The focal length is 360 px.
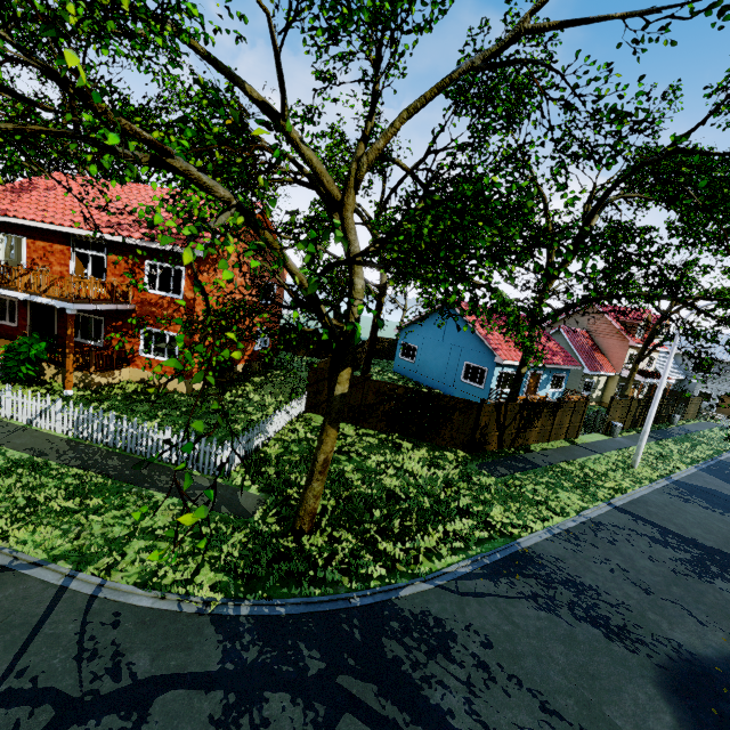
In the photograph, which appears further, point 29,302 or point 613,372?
point 613,372

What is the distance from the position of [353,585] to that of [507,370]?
1986 cm

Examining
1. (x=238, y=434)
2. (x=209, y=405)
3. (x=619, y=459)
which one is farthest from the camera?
(x=619, y=459)

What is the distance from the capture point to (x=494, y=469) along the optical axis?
51.6ft

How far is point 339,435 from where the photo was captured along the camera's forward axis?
16.0 metres

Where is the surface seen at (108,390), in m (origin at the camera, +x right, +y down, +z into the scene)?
(-11.18, 1.12, 15.94)

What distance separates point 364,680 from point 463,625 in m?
2.53

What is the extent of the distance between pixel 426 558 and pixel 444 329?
20.2 metres

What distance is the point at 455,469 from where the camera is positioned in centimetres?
1472

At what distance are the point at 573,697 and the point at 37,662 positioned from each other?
8901 mm

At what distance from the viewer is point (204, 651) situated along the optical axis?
20.2ft

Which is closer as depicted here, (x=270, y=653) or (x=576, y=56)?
(x=270, y=653)

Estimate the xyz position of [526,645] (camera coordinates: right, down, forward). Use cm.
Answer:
(329, 571, 744)

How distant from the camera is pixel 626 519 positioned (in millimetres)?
13570

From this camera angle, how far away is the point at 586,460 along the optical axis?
62.2 feet

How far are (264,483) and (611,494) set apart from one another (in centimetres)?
1438

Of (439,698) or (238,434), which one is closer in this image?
(439,698)

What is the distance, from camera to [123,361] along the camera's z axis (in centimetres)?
1748

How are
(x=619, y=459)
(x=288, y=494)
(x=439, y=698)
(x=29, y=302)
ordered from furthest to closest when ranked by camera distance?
1. (x=619, y=459)
2. (x=29, y=302)
3. (x=288, y=494)
4. (x=439, y=698)

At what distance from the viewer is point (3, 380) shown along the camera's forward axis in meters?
15.2

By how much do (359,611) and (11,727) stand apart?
530 cm

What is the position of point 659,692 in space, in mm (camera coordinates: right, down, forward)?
(5595, 6222, 6926)

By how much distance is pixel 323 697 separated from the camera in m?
5.81
